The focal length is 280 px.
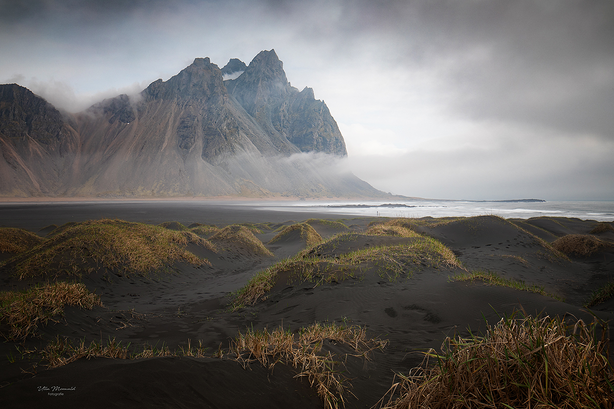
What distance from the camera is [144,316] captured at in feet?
20.8

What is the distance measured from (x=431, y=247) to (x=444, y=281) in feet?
12.3

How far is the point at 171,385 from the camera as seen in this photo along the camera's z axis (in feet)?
7.81

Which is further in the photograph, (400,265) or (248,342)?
(400,265)

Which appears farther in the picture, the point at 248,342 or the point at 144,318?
the point at 144,318

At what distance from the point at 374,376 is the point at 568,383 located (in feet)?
6.75

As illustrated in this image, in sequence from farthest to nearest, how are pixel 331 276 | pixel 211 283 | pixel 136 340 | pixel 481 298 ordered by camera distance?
pixel 211 283, pixel 331 276, pixel 481 298, pixel 136 340

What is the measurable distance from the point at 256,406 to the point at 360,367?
1.47 m

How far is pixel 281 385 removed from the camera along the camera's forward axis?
2.75 meters

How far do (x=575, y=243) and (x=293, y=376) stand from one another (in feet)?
60.7

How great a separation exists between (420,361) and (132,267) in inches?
383

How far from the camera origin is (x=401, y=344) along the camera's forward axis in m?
4.26

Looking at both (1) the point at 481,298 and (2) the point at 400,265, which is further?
(2) the point at 400,265

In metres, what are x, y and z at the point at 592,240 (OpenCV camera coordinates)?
(14.47, 1.83, 14.20)

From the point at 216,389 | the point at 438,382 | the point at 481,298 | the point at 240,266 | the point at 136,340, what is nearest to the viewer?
the point at 438,382

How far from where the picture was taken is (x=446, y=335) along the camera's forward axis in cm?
447

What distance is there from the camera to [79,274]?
842cm

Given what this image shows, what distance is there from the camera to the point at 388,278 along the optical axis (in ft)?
26.1

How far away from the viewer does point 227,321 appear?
19.6ft

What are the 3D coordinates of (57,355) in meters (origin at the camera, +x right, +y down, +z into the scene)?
(-2.79, 1.69, 3.12)

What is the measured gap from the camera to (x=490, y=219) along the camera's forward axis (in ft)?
61.2

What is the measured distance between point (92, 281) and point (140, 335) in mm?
4681

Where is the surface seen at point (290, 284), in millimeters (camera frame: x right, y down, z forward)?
(-442, 2195, 7672)
